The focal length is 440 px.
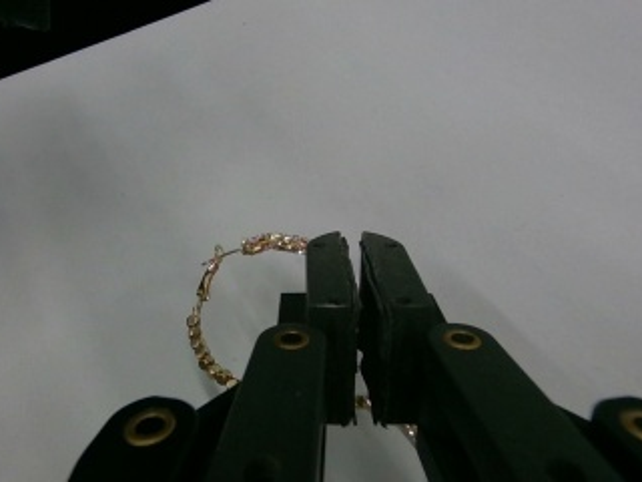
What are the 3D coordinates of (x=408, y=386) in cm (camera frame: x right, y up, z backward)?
(1.5, -2.5, -7.6)

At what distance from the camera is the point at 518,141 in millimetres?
166

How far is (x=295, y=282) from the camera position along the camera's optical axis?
13.8 cm

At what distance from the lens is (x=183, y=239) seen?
15.1 centimetres

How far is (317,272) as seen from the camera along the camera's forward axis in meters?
0.086

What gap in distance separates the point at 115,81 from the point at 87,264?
0.105 metres

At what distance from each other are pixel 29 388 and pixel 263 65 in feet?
0.526

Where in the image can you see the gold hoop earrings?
[219, 302]

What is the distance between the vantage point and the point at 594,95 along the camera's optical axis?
17.7 cm

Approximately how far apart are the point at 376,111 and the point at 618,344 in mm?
118

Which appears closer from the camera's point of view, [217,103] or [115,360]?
[115,360]

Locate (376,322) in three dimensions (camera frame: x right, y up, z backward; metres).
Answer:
(0.010, -0.015, -0.080)

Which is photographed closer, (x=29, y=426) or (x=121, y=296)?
(x=29, y=426)

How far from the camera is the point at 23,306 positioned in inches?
5.52

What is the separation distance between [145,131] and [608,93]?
19.2 cm

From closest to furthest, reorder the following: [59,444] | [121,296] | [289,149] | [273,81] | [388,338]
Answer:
[388,338]
[59,444]
[121,296]
[289,149]
[273,81]

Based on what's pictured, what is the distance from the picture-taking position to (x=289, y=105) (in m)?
0.187

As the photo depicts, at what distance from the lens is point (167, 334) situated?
131mm
